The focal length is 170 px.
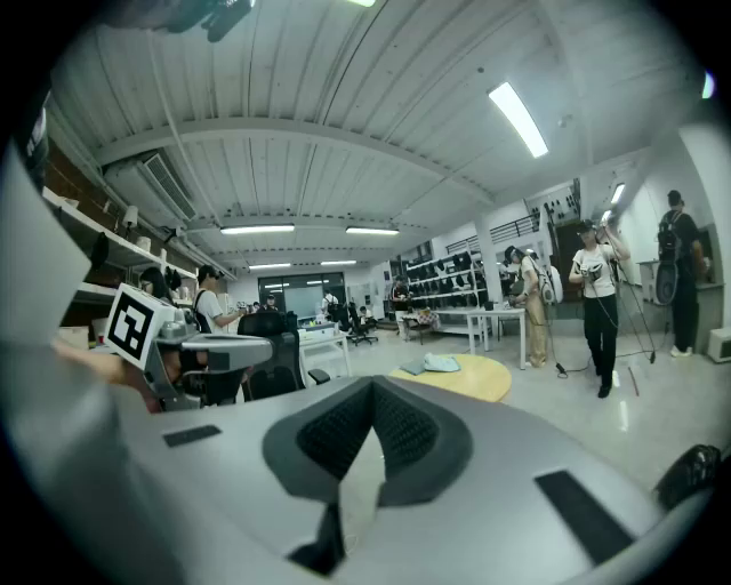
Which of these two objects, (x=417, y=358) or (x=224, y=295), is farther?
(x=224, y=295)

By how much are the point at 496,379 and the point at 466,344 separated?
9.407 feet

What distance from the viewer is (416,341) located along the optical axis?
4.042 m

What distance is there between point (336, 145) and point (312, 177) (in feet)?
2.714

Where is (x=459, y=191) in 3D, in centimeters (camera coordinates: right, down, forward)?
(170.7, -190.7, 288.3)

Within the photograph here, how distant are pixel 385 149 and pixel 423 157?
656 millimetres

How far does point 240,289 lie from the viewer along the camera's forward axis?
4612mm

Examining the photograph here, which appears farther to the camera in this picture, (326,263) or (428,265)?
(326,263)

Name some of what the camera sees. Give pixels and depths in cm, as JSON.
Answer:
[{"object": "pouch", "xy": [441, 365], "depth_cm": 83.1}, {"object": "table", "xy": [487, 379], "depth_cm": 65.1}]

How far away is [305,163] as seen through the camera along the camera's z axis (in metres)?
1.843

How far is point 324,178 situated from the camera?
2205mm

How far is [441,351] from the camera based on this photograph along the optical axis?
3.019 metres

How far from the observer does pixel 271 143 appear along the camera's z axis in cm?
137.6

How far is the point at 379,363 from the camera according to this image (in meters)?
2.931

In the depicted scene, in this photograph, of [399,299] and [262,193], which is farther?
[399,299]

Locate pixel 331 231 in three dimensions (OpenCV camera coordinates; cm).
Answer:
(-98.6, -142.2, 405.0)

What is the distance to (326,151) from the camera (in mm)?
1706

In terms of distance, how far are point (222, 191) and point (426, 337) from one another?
16.300 ft
